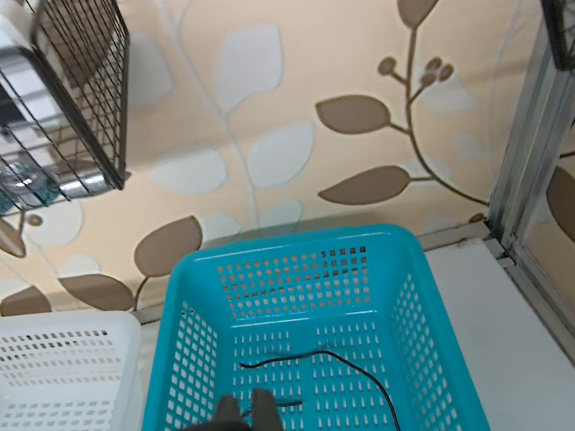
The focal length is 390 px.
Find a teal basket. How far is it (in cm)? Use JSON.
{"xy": [340, 291], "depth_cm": 44.4}
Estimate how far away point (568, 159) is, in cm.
41.6
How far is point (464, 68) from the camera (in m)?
0.383
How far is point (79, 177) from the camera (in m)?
0.200
